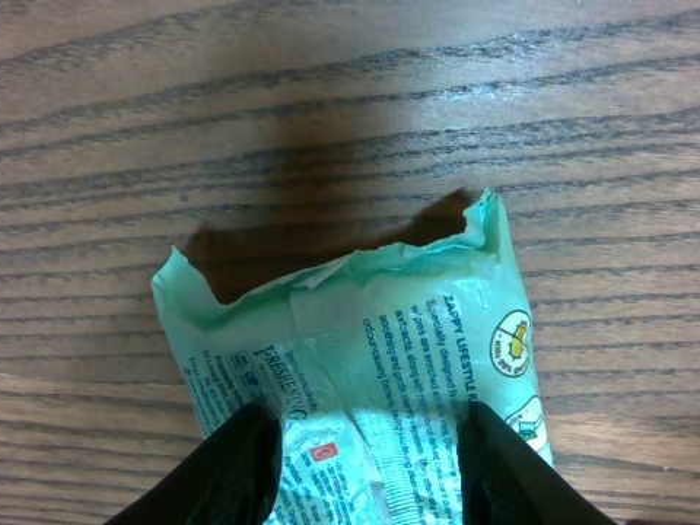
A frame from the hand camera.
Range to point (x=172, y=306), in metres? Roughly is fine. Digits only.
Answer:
0.09
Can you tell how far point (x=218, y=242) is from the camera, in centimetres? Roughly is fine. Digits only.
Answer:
12
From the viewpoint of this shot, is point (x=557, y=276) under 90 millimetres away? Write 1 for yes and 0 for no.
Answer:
0
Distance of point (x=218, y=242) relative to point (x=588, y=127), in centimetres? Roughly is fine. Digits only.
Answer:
9
